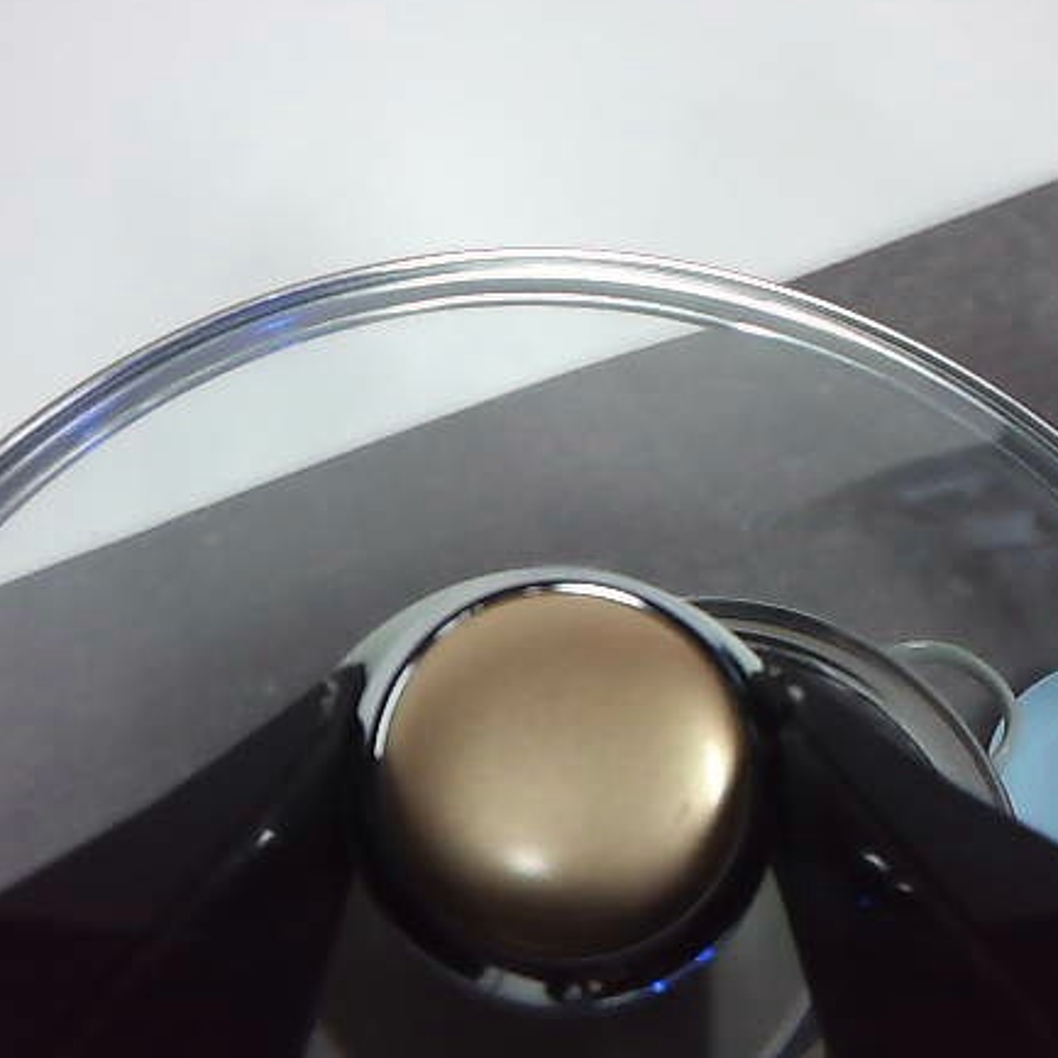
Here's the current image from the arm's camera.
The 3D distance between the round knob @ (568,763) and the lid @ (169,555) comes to 71cm.
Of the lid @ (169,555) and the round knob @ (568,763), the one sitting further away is the lid.
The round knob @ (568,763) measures 4cm across.
